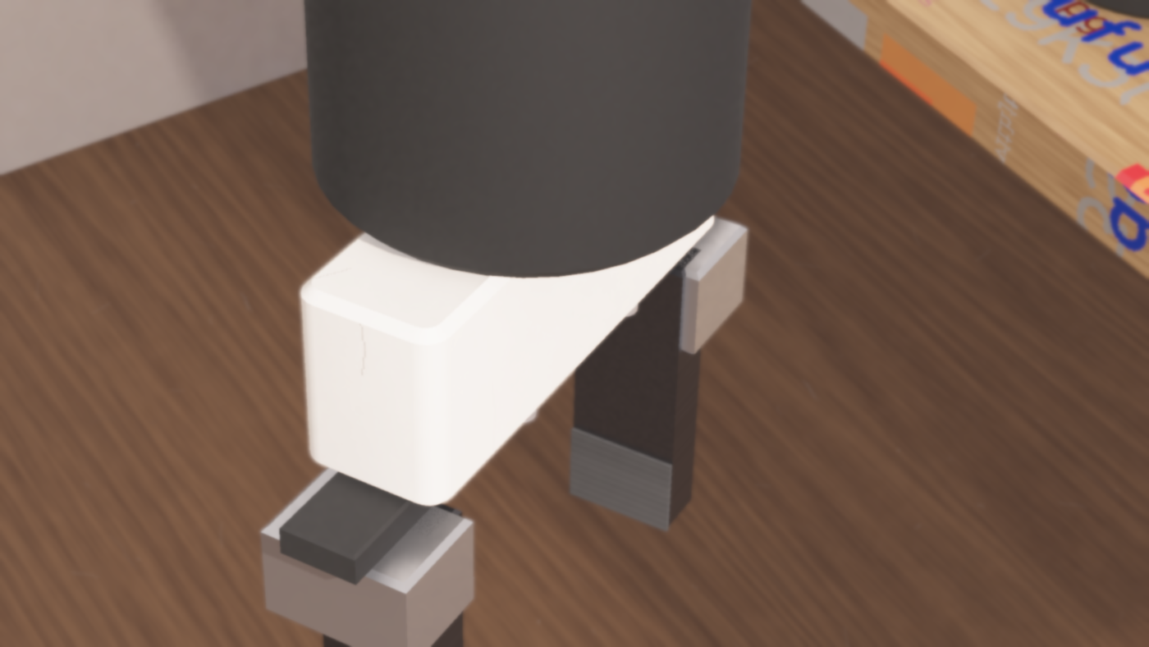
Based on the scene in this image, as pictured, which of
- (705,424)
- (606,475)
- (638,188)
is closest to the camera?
(638,188)

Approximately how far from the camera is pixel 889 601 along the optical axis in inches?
69.44

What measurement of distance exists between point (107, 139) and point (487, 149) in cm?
184.2

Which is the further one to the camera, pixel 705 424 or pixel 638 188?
pixel 705 424

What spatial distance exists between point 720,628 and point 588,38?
56.04 inches

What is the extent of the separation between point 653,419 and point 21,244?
1.648m

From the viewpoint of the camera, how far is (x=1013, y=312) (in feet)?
6.566

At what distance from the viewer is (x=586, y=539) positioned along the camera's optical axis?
180.3 cm

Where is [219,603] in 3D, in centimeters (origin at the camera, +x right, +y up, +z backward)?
(-25.2, -19.8, -175.1)

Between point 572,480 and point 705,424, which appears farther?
point 705,424

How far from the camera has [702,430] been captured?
6.205 ft

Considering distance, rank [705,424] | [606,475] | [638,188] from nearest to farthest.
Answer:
1. [638,188]
2. [606,475]
3. [705,424]

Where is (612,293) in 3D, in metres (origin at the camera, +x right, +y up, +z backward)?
(0.006, 0.005, -0.411)

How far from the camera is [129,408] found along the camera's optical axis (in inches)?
74.71

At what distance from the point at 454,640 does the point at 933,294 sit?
5.392ft

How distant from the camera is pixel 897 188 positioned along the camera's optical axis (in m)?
2.120

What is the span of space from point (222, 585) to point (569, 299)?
140.3 centimetres

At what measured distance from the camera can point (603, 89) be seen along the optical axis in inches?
13.81

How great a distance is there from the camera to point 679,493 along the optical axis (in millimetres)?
477

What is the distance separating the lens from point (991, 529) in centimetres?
181.9

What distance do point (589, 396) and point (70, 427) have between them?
1.464 m

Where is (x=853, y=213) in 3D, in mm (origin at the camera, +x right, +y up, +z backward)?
(236, 93, -2092)
